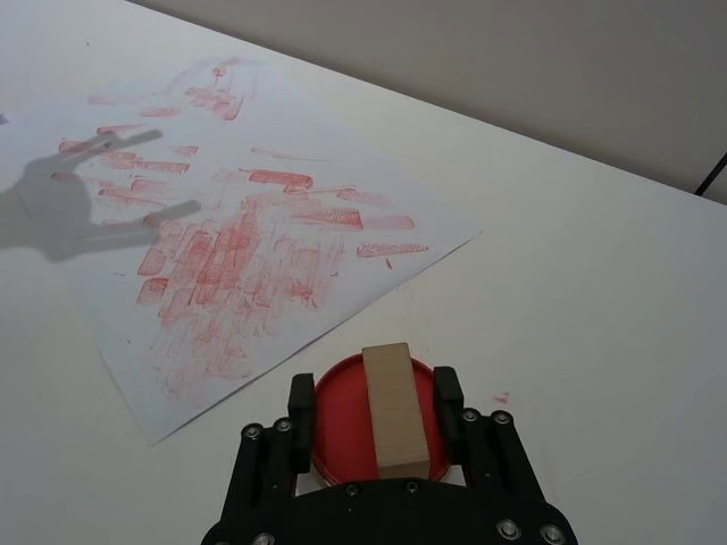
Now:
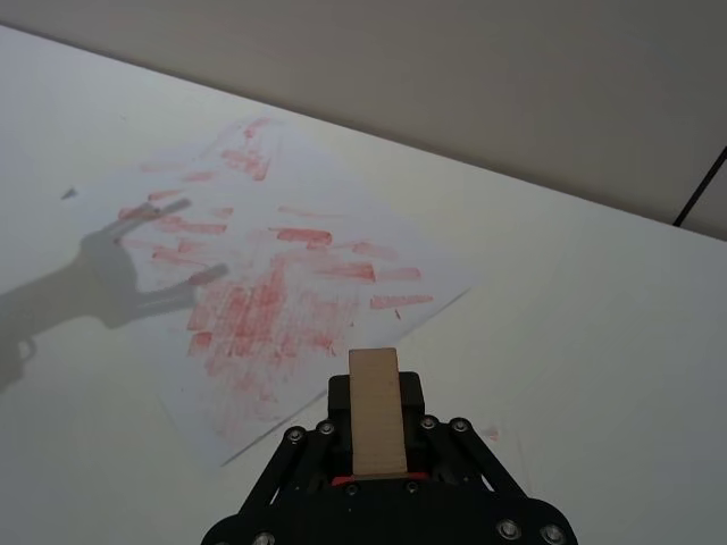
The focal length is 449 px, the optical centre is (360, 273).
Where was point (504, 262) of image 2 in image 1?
[507, 215]
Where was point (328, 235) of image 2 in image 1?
[309, 179]
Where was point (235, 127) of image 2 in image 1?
[204, 65]
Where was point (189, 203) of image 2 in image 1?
[145, 139]
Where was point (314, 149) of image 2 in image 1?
[293, 91]
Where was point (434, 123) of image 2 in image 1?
[428, 68]
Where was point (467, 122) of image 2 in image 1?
[465, 66]
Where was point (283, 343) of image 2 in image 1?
[254, 292]
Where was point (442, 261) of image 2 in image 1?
[438, 211]
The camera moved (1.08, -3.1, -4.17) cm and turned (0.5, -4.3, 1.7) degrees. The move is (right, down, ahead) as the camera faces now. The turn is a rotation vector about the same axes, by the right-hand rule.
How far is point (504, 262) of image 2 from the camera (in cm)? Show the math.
Same point in image 1: (507, 215)
Lens distortion: small
Without the rotation = (507, 215) rotated by (-0.5, 4.3, -1.7) degrees = (543, 212)
Parallax in y = 212 - 262 = -50 px
Pixels from centre = 212 - 273 = -61 px
Depth = (focal length * move down - pixels from centre * move ahead) / parallax = (449 * (-3.1) - (-61) * (-4.17)) / (-50) = (-1391.9 - 254.37) / (-50) = -1646.27 / (-50) = 32.9 cm
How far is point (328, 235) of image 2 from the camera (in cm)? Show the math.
Same point in image 1: (309, 179)
Lens distortion: small
Without the rotation = (309, 179) rotated by (-0.5, 4.3, -1.7) degrees = (340, 185)
Parallax in y = 185 - 235 = -50 px
Pixels from centre = 185 - 273 = -88 px
Depth = (focal length * move down - pixels from centre * move ahead) / parallax = (449 * (-3.1) - (-88) * (-4.17)) / (-50) = (-1391.9 - 366.96) / (-50) = -1758.86 / (-50) = 35.2 cm
